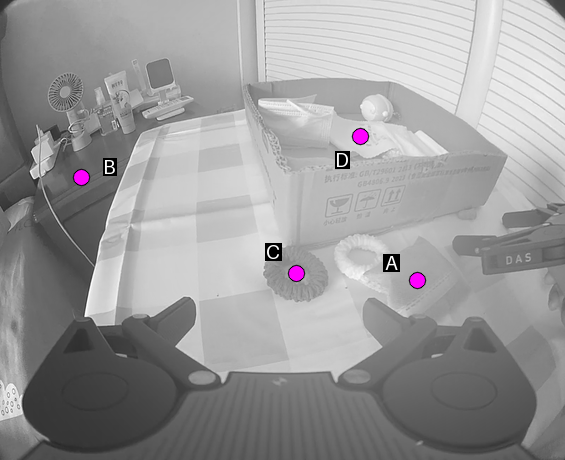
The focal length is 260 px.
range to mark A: 0.166m
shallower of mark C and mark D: Mark C
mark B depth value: 0.414m
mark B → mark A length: 0.578m
